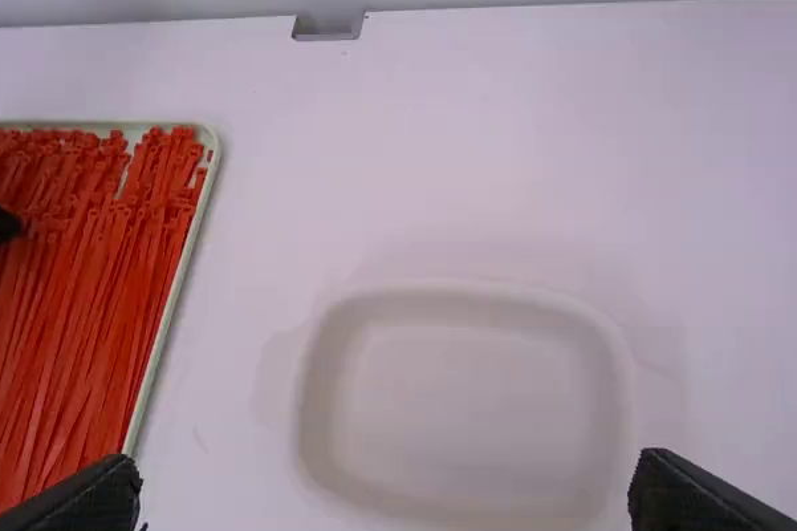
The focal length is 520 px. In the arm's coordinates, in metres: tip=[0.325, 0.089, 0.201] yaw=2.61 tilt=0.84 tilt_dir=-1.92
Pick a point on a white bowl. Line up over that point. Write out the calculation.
White bowl: pixel (464, 406)
Spot straight below the gripper: (468, 488)
Offset right in the picture ≈ 0.000 m
Offset up in the picture ≈ 0.047 m
Picture right, in the arm's axes = (cos(yaw), sin(yaw)) = (cos(2.61), sin(2.61)) = (-0.862, 0.507)
Picture up, in the arm's axes = (-sin(yaw), cos(yaw)) = (-0.507, -0.862)
Move = offset right × picture right + offset up × picture up = 0.000 × (-0.862, 0.507) + 0.047 × (-0.507, -0.862) = (-0.024, -0.041) m
Target = tip + move = (0.325, 0.089) + (-0.024, -0.041) = (0.301, 0.048) m
Distance to move = √((-0.024)² + (-0.041)²) = 0.048 m
Lined up to begin with (within 0.02 m)? 0.048 ≥ 0.02, so no
